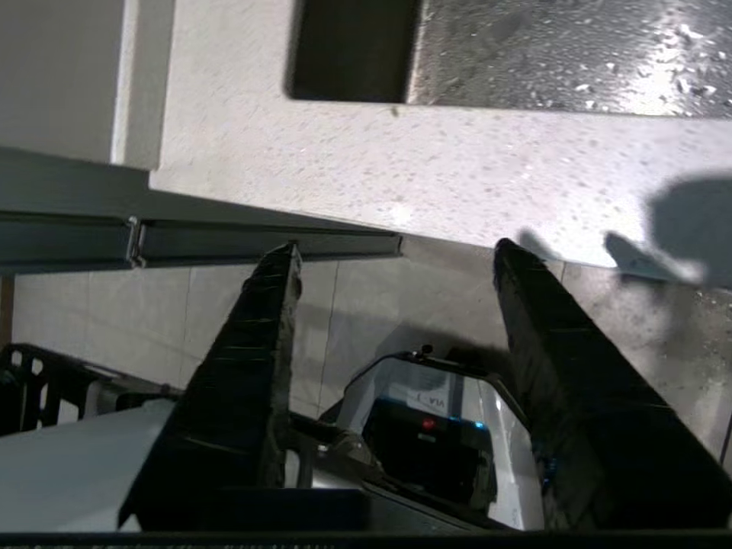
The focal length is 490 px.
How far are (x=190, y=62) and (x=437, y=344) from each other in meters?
1.03

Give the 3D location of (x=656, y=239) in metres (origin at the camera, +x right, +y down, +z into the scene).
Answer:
(0.172, -0.020, 0.289)

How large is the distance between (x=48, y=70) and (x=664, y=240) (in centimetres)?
50.6

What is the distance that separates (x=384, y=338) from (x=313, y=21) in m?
1.09

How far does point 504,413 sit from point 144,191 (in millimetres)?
787

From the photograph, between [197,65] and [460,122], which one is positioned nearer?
[460,122]

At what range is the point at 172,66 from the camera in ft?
1.66

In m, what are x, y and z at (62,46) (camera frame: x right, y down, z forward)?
(-0.273, -0.204, 0.433)

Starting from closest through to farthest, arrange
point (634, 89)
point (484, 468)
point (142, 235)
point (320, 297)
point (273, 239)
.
point (634, 89) < point (142, 235) < point (273, 239) < point (484, 468) < point (320, 297)

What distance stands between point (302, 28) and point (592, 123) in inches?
10.61

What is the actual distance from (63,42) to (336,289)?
110.0 centimetres

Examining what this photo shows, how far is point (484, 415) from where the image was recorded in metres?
1.02

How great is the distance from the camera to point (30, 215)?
1.665 ft

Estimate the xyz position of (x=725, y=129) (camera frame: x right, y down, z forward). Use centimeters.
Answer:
(19.9, -8.0, 26.9)

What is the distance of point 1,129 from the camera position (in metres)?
0.41

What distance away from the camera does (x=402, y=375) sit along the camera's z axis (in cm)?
111.2

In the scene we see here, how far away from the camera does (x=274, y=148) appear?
1.454ft

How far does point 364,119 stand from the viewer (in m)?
0.39

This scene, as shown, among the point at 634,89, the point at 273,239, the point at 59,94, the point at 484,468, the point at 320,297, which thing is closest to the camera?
the point at 634,89

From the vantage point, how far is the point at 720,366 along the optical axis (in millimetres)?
980

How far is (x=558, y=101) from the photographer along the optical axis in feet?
1.03

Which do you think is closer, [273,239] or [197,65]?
[197,65]
